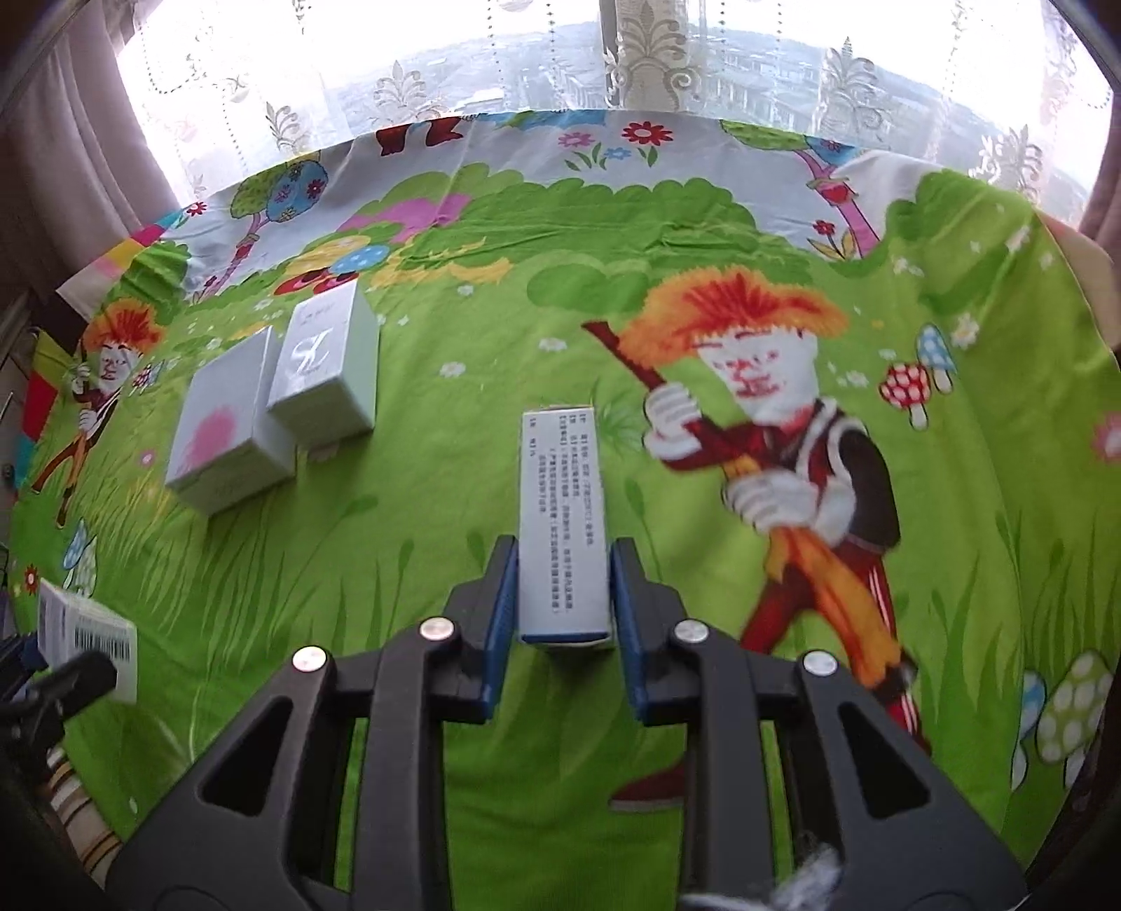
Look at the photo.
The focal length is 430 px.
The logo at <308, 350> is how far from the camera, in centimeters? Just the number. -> 17.2
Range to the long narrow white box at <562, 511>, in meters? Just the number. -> 0.114
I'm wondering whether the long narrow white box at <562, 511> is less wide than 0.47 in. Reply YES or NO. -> NO
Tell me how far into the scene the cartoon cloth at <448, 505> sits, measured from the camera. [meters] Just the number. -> 0.161
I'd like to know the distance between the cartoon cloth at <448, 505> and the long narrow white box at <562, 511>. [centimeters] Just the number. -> 6.4
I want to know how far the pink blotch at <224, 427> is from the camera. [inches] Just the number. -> 6.0
